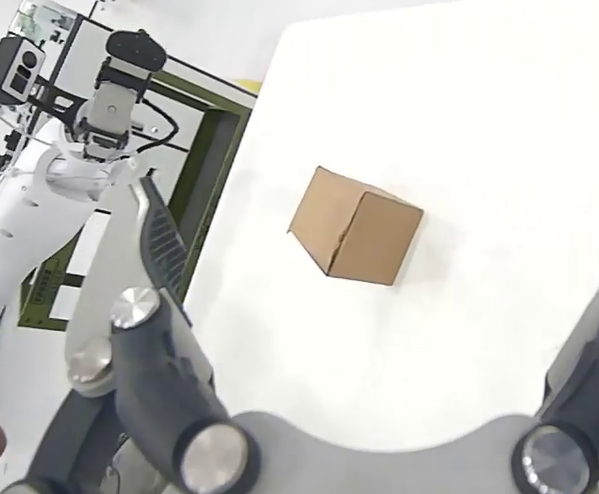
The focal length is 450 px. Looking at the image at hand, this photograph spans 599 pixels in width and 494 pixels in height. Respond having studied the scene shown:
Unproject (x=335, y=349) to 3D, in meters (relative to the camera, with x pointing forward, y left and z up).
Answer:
(0.531, -0.037, -0.111)

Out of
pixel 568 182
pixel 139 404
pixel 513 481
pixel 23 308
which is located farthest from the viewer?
pixel 23 308

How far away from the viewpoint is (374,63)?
562mm

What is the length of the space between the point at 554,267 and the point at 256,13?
2837 mm

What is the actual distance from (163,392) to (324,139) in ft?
1.875

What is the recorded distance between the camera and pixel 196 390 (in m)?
0.083

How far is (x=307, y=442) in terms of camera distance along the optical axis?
0.231 ft

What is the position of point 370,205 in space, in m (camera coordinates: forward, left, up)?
(0.407, -0.058, 0.036)

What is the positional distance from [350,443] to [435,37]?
44.0cm

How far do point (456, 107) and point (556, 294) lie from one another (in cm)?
21.5

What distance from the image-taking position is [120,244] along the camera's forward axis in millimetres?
112

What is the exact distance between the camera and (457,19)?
1.452 ft

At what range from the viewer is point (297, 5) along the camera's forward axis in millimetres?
2265

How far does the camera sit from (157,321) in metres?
0.092

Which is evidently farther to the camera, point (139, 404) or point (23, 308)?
point (23, 308)

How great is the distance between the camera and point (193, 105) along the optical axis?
143.7cm

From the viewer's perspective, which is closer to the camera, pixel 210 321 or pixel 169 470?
pixel 169 470

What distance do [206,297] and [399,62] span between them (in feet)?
1.662

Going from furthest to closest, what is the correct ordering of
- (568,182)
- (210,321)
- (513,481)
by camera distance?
(210,321)
(568,182)
(513,481)

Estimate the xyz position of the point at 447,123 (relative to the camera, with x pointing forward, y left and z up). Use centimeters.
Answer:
(43.8, -14.5, 12.4)

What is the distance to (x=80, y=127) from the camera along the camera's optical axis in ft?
1.722

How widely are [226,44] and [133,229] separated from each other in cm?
317.5
